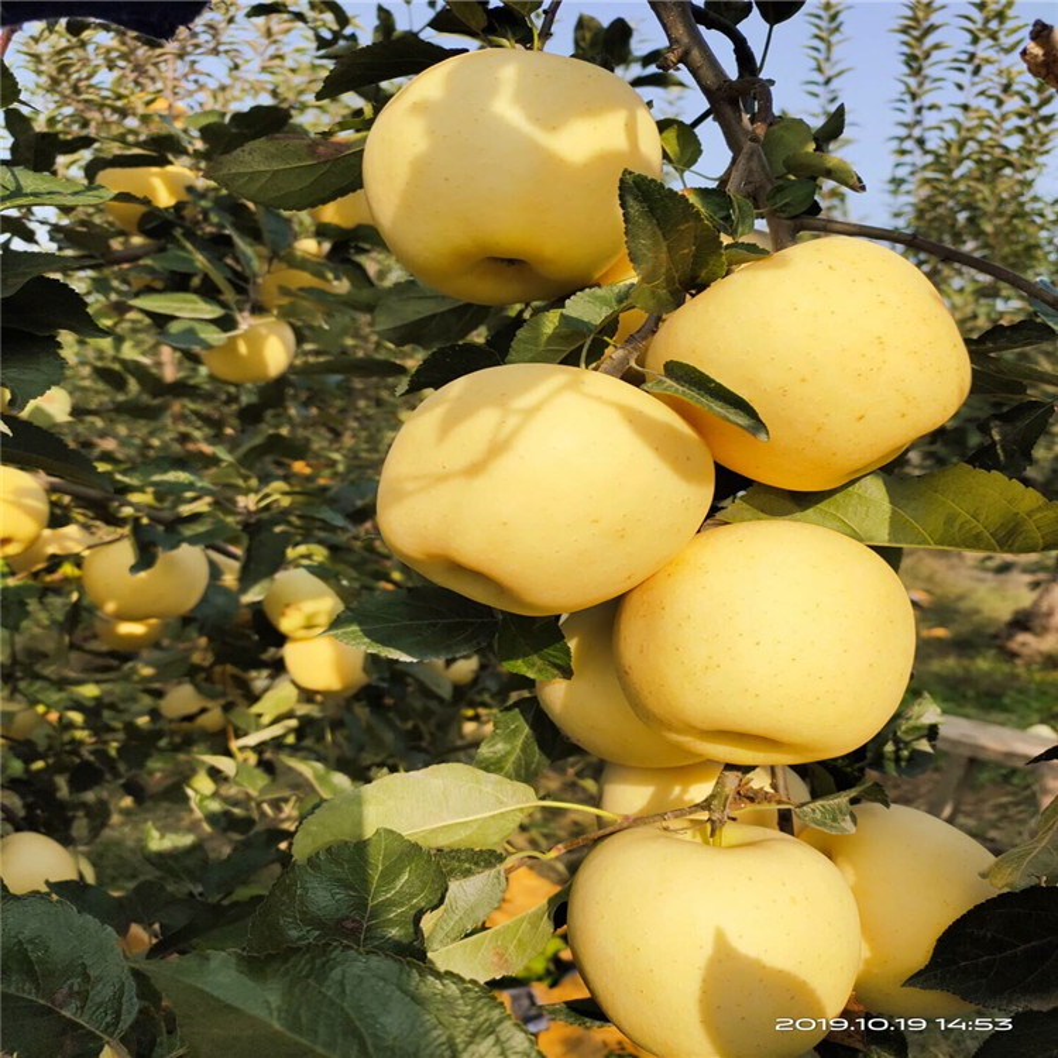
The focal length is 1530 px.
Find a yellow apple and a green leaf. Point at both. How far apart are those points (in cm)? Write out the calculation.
Yellow apple: at (542, 488), depth ≈ 34.9 cm
Green leaf: at (421, 809), depth ≈ 40.5 cm
Gap across the image ≈ 8.9 cm
Depth gap = 40.5 - 34.9 = 5.6 cm
Total distance = sqrt(gap across the image^2 + depth gap^2) = sqrt(8.9^2 + 5.6^2) = 10.5 cm
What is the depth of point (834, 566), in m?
0.370
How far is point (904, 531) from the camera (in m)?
0.384
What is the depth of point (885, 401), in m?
0.359
